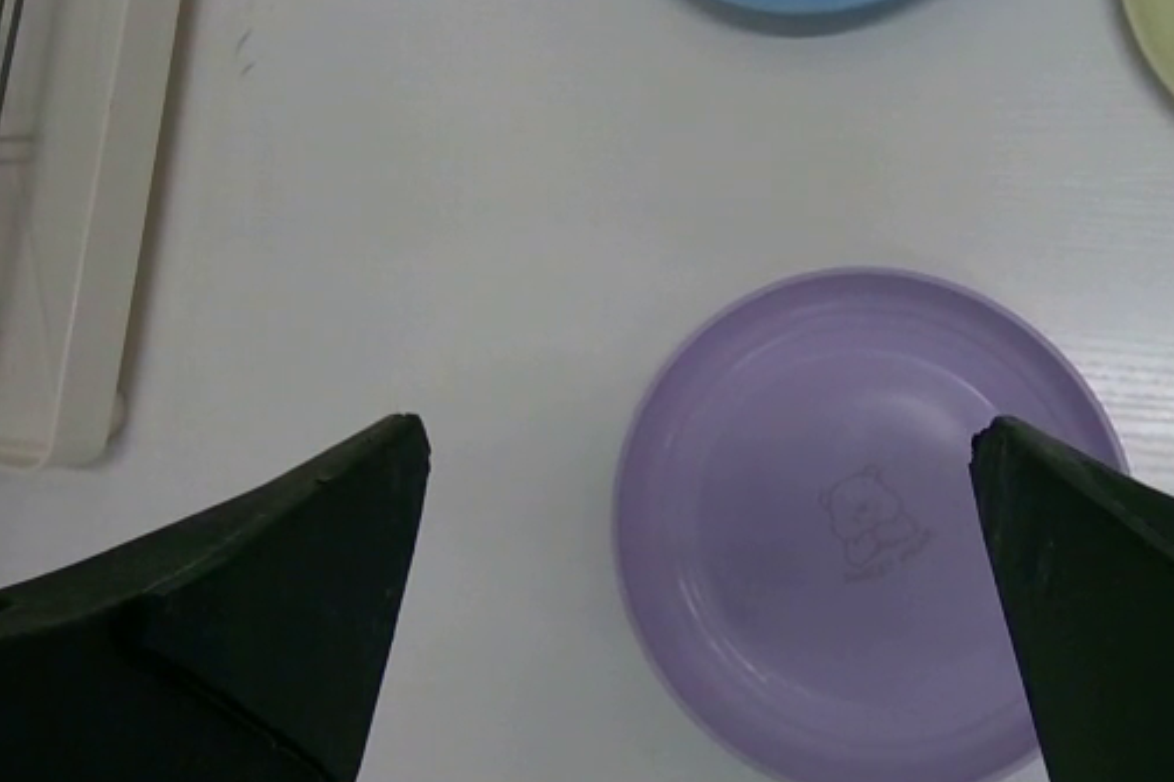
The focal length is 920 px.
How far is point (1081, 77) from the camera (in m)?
0.37
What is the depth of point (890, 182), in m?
0.38
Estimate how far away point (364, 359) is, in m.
0.45
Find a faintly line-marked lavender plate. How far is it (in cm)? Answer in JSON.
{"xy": [802, 552], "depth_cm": 36.7}
